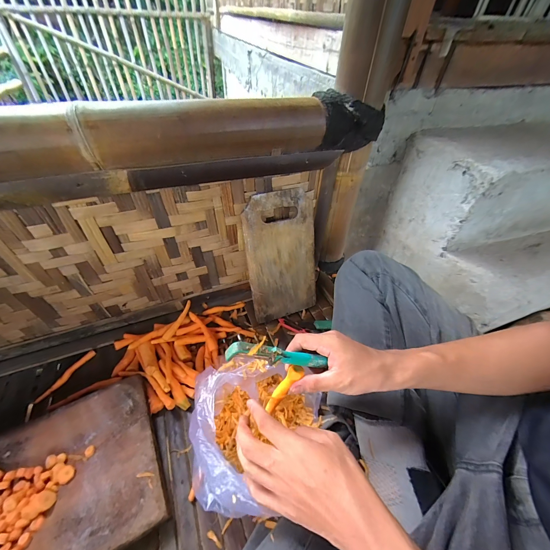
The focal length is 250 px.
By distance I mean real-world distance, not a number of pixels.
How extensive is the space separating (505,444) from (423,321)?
0.170 m

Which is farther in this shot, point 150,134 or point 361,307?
point 361,307

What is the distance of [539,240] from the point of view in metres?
0.951

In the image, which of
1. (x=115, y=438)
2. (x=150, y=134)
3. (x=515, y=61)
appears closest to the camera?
(x=150, y=134)

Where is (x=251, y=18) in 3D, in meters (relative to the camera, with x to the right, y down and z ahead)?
(-0.150, -1.625, 1.603)

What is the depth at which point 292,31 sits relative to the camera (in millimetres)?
1166

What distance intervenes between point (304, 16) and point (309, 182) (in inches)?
40.44

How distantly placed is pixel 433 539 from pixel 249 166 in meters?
0.531

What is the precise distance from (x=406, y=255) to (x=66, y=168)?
1.076m

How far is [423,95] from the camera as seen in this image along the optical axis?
81.6 cm

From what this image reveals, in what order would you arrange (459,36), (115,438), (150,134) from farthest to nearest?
1. (459,36)
2. (115,438)
3. (150,134)

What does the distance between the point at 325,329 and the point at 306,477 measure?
364 mm

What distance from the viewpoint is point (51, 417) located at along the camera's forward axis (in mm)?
417

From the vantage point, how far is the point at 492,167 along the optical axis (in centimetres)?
69.7

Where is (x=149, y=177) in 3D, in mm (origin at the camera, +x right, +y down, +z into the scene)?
(-190, -147, 382)

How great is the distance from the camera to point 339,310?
482mm

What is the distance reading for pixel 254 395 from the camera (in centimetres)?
40.4

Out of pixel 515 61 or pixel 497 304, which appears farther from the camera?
pixel 515 61

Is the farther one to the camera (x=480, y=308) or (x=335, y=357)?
(x=480, y=308)

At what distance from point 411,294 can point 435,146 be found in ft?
2.174

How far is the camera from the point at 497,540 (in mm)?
240

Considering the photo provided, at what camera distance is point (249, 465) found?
0.858 feet

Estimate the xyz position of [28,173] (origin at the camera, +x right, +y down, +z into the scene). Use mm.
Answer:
(-315, -129, 323)
